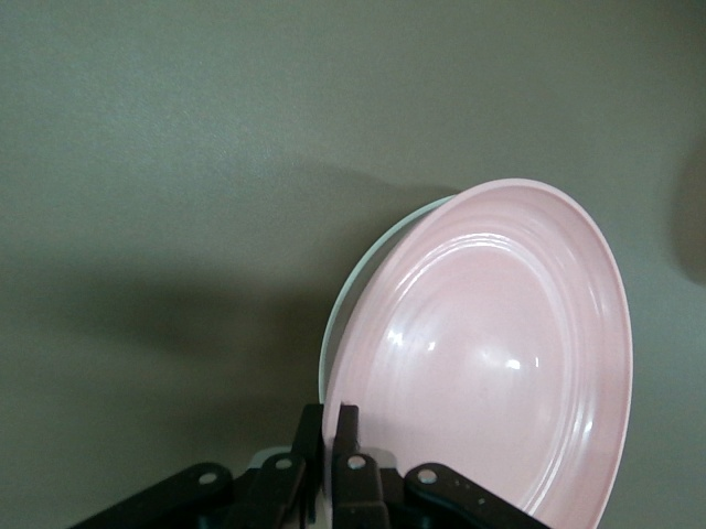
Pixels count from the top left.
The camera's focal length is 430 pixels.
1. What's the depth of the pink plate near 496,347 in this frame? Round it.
The pink plate near 496,347 appears at a camera distance of 0.20 metres.
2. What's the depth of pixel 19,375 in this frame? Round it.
Pixel 19,375 appears at a camera distance of 0.19 metres.
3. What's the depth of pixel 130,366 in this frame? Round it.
Pixel 130,366 appears at a camera distance of 0.21 metres.
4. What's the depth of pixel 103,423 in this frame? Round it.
Pixel 103,423 appears at a camera distance of 0.21 metres.
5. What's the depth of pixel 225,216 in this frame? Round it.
Pixel 225,216 appears at a camera distance of 0.21 metres.
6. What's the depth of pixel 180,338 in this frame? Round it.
Pixel 180,338 appears at a camera distance of 0.21 metres.
